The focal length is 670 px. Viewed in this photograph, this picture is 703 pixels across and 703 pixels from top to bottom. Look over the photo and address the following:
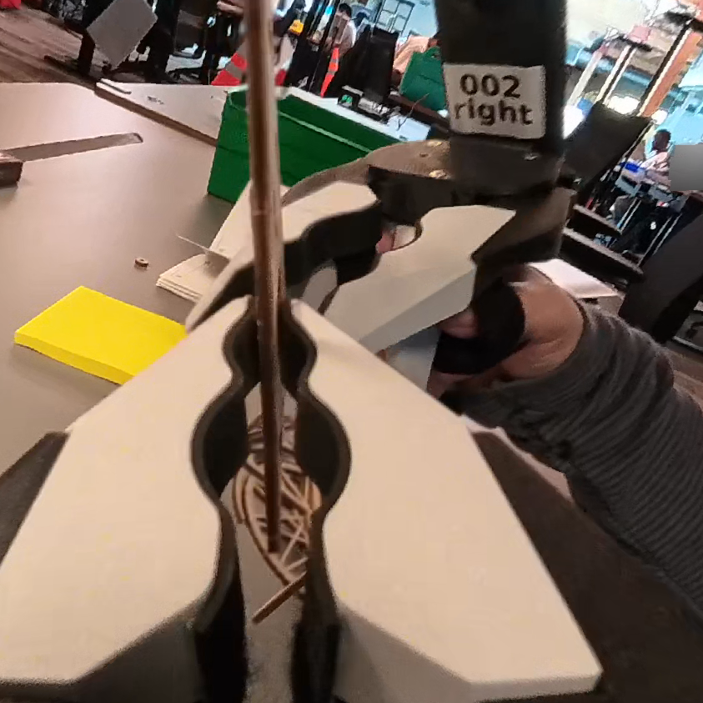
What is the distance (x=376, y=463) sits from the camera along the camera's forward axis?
0.091m

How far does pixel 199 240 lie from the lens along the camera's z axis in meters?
0.561

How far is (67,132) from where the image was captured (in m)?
0.684

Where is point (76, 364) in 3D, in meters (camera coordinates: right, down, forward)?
(-0.142, 0.006, 0.326)

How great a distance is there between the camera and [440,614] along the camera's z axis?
7.1cm

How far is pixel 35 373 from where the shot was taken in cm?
30.8

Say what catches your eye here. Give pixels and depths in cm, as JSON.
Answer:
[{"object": "green bin", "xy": [302, 143], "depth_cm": 65.9}]

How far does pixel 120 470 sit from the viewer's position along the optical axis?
85 millimetres

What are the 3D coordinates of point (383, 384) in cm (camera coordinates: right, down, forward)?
(0.4, 0.5, 10.7)

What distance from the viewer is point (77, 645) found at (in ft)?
0.208

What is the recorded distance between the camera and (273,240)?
123mm
